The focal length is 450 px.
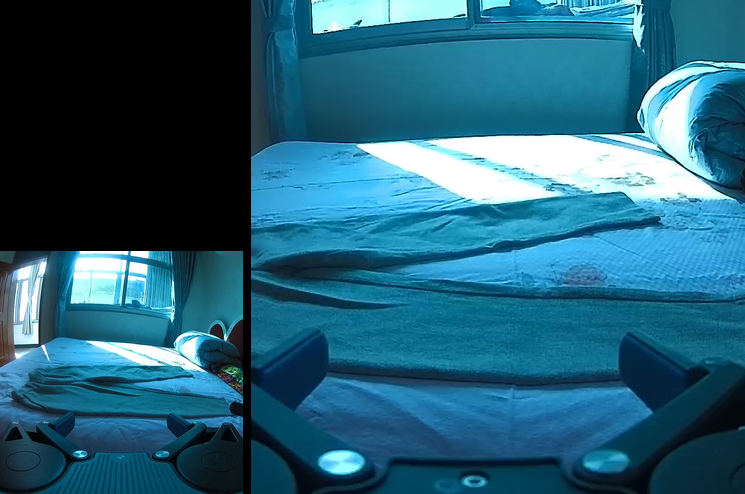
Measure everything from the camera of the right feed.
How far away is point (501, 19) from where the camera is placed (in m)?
1.93

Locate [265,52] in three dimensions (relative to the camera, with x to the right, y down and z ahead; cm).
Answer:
(-106.1, -89.1, 172.9)

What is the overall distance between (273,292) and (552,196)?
55.7cm

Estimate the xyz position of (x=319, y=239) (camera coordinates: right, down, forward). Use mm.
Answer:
(-295, -11, 706)

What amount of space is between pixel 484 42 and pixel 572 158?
1.01m

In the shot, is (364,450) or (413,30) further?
(413,30)

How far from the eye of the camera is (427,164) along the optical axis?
1173 millimetres

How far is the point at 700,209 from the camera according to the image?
81.0 centimetres

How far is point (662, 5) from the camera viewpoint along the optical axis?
1728 millimetres

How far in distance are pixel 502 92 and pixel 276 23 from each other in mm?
1108

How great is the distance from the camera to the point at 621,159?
1.20 m

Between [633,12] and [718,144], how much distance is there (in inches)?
55.54

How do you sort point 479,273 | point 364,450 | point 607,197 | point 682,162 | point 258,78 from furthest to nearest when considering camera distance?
1. point 258,78
2. point 682,162
3. point 607,197
4. point 479,273
5. point 364,450

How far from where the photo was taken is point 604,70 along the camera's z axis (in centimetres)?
194.7

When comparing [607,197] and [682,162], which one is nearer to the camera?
[607,197]

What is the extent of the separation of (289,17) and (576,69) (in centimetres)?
136.4

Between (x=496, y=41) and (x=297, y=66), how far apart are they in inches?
37.12

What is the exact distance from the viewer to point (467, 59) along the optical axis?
1.91m

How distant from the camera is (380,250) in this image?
657 millimetres

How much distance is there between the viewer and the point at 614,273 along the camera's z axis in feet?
1.90

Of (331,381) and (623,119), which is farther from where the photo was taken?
(623,119)

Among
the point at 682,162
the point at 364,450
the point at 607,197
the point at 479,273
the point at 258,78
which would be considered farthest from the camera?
the point at 258,78

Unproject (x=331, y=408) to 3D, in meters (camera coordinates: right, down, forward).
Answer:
(-0.142, 0.141, 0.353)
